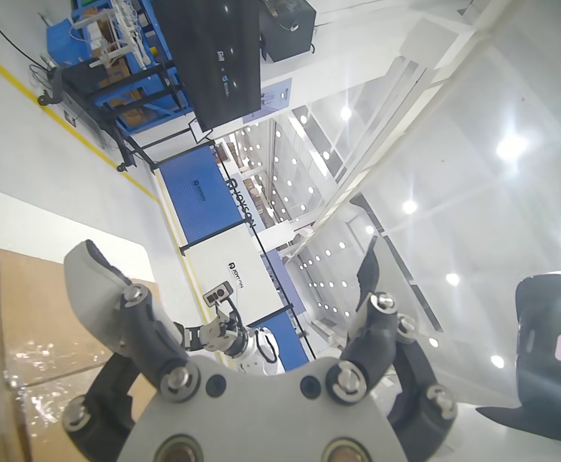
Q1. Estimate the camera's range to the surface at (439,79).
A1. Around 13.6 ft

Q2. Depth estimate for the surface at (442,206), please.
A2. Around 15.0 ft

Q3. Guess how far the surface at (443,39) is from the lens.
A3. Around 11.2 ft

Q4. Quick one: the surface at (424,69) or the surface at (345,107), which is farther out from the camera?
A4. The surface at (345,107)

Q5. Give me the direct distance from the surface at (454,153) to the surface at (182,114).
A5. Around 15.9 ft

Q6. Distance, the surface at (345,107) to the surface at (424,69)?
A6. Around 5.3 ft

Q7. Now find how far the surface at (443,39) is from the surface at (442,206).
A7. Around 9.5 ft

